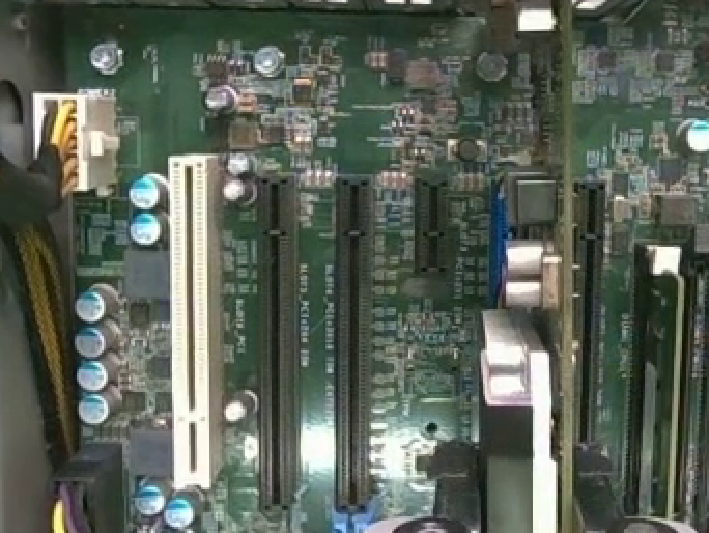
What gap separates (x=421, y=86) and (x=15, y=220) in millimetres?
102

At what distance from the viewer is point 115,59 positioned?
22.0 cm

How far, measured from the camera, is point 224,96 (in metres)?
0.215

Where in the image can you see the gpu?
(517,405)

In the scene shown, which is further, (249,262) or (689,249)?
(249,262)

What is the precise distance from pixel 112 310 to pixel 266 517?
7.1 cm

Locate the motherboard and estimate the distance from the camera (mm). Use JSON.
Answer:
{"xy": [413, 115], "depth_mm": 215}

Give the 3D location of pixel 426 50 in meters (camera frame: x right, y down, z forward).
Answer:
(0.019, -0.057, 0.212)

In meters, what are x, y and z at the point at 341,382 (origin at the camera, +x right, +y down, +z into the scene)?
(-0.003, 0.031, 0.228)

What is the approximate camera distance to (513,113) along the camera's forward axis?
0.213 metres

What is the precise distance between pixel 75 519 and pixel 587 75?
0.169m

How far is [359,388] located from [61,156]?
96 millimetres

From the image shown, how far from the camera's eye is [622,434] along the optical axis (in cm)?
22.3

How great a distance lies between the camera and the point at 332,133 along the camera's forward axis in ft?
0.715

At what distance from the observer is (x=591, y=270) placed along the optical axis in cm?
21.4

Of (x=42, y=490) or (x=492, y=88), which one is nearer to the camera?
(x=492, y=88)

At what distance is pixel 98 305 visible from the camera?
0.226 m

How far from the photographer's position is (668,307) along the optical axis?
0.632 feet
